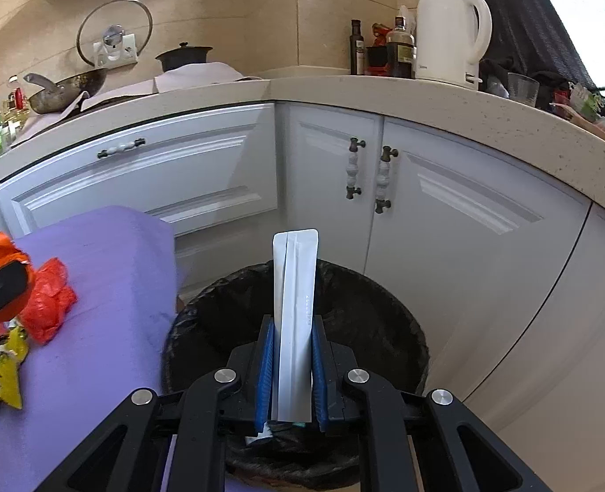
From the lens, the spot at (253, 121) is about 63 cm away.
From where the picture was taken, the spot at (481, 253) is about 32 cm away.
A straight line from the spot at (218, 218) to the spot at (229, 135) would be 23 cm long.
Between the spot at (229, 135) and the spot at (104, 170), the one more in the foreground is the spot at (104, 170).
Between the spot at (275, 40) and the spot at (453, 288), the one lying at greater depth is the spot at (275, 40).
Going straight from the spot at (275, 40) to the spot at (481, 253) covers 93 cm.
The camera's distance to the spot at (218, 218) comes out to 73 cm.
